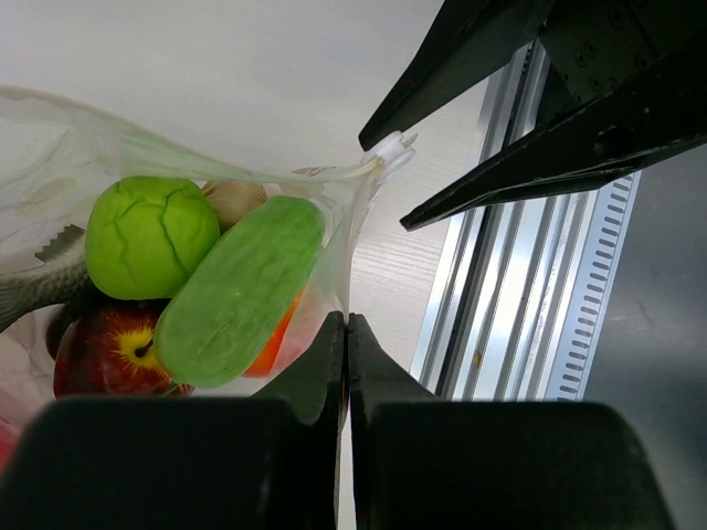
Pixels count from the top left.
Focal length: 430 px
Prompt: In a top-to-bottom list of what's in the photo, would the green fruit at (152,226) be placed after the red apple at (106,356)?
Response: No

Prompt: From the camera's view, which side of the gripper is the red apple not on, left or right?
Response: Right

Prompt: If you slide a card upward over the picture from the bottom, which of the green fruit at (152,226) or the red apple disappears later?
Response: The green fruit

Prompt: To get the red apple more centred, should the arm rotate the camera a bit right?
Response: No

